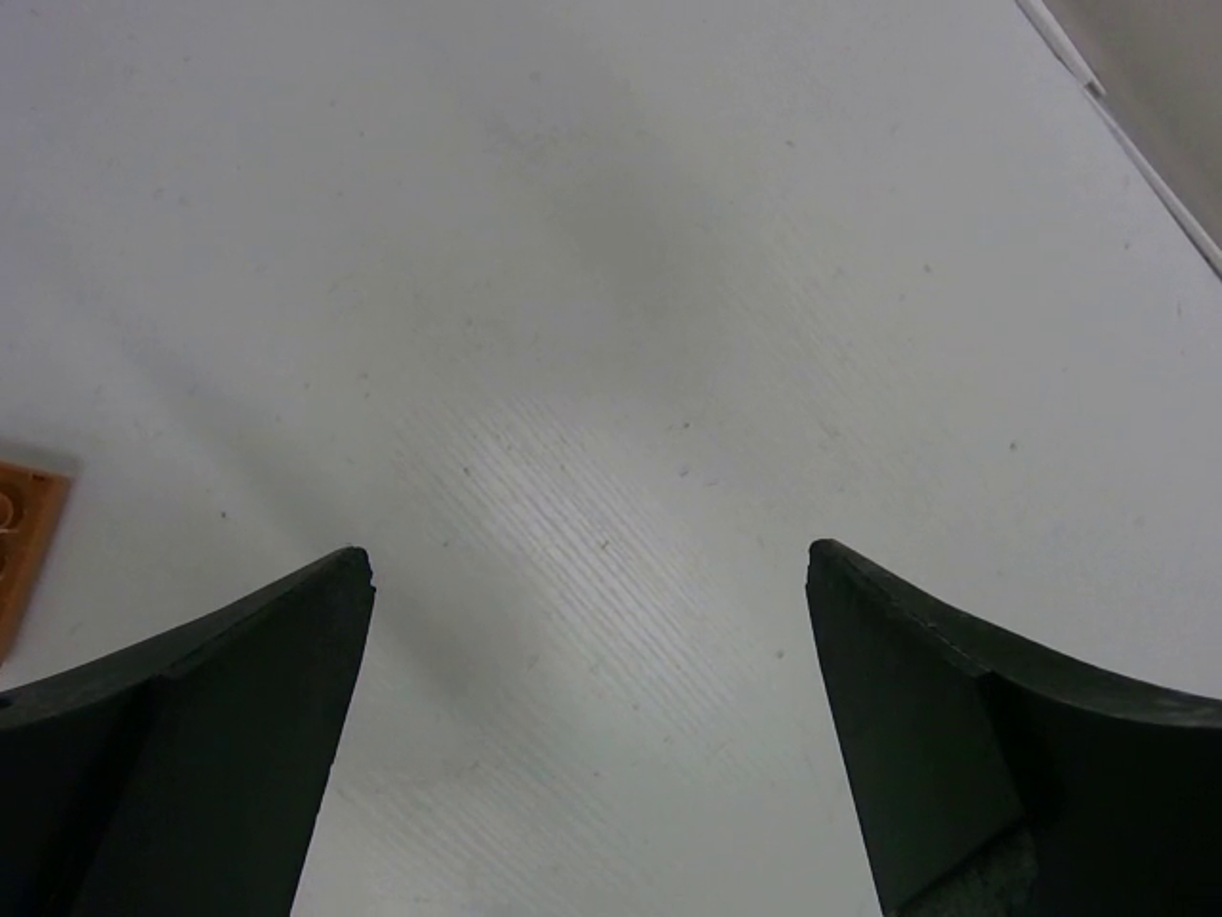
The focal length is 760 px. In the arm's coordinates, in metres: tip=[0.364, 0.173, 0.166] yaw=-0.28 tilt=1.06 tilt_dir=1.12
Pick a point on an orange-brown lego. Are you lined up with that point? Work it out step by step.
Orange-brown lego: at (31, 495)
Going straight down, the gripper lands at: (494, 572)
Gap right in the picture: about -0.149 m
Gap up in the picture: about 0.025 m
Picture right, in the arm's axes = (cos(yaw), sin(yaw)) = (cos(-0.28), sin(-0.28)) = (0.961, -0.276)
Picture up, in the arm's axes = (-sin(yaw), cos(yaw)) = (0.276, 0.961)
Move = gap right * picture right + gap up * picture up = -0.149 * (0.961, -0.276) + 0.025 * (0.276, 0.961) = (-0.136, 0.065) m
Goal = tip + move = (0.364, 0.173) + (-0.136, 0.065) = (0.228, 0.238) m
Distance to move = sqrt((-0.136)^2 + 0.065^2) = 0.151 m
Lined up (within 0.02 m)? 0.151 >= 0.02, so no
